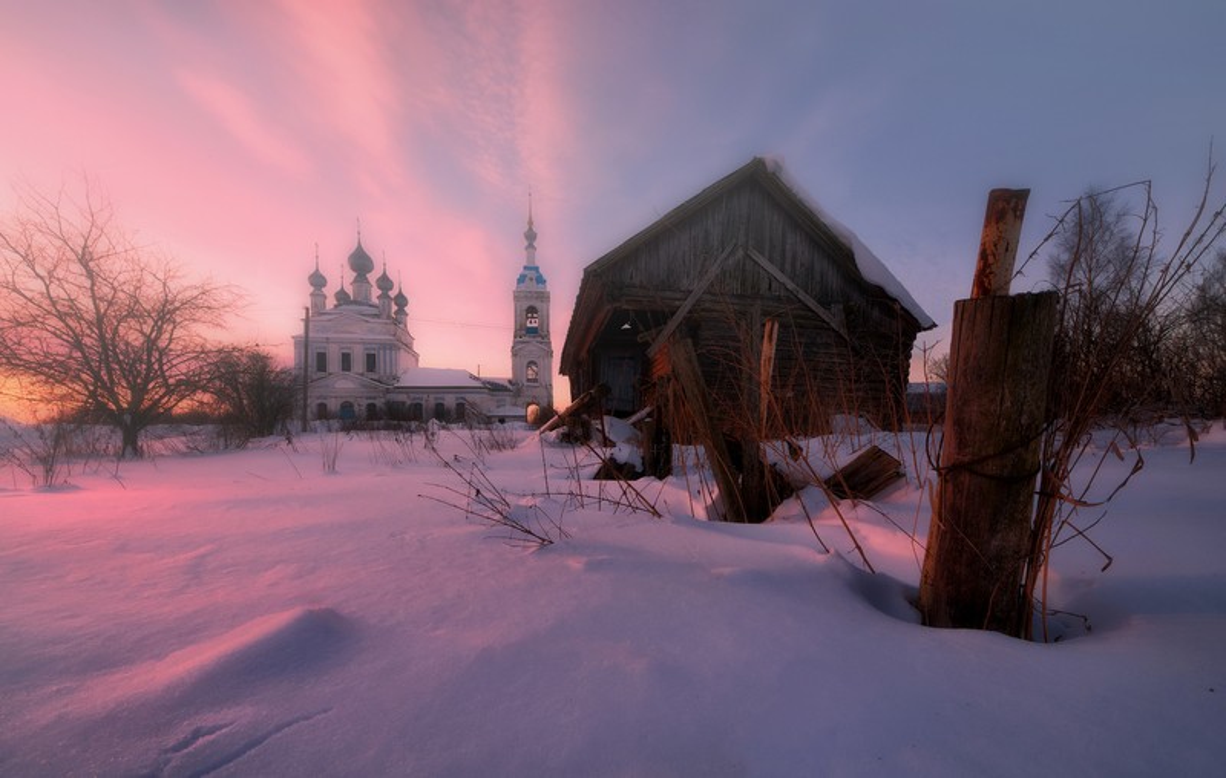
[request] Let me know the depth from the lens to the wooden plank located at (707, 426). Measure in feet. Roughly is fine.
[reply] ~11 ft
